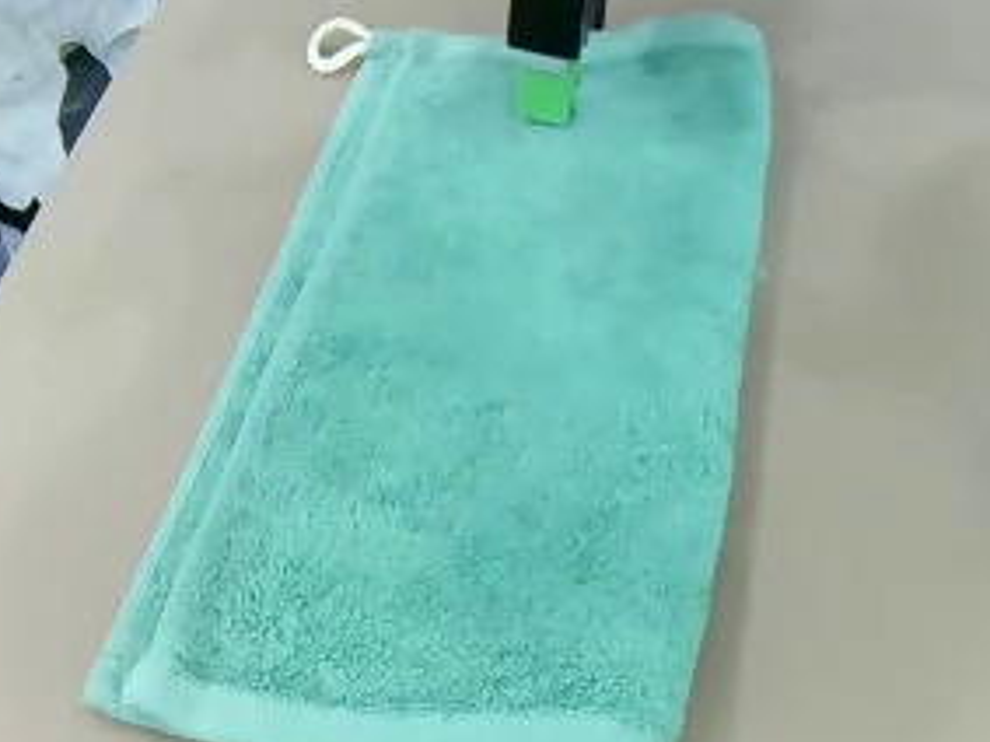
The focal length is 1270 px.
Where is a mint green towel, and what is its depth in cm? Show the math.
Pixel: (474, 442)
Endpoints: (242, 337), (736, 436)
Apparent size = √((736 − 242)² + (436 − 337)²) = 504 px
Actual size ≈ 18.1 cm
Depth = focal length × actual size ÷ apparent size = 1270 × 18.1 ÷ 504 = 45.6 cm
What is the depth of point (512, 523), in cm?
40.0
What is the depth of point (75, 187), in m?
0.501
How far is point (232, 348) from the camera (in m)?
0.447
